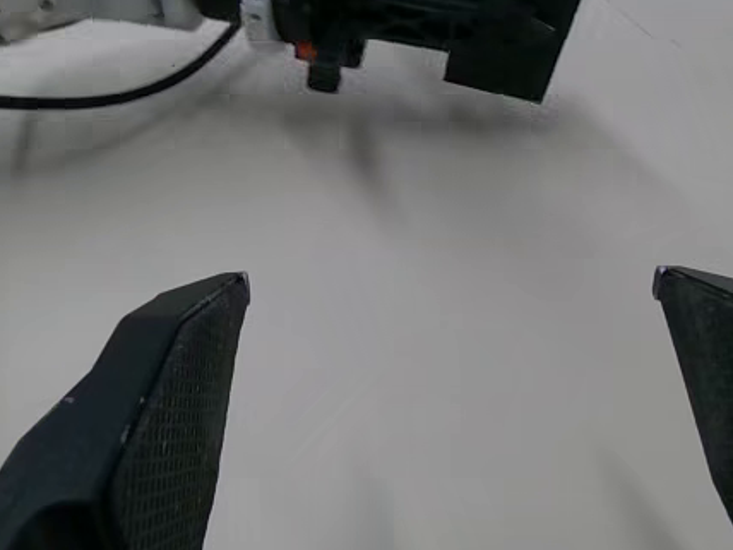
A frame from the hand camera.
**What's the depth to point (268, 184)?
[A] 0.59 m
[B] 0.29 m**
B

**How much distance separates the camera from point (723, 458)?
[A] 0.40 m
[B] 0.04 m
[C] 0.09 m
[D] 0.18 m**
C

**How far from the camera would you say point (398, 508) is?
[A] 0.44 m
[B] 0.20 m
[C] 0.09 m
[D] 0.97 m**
B

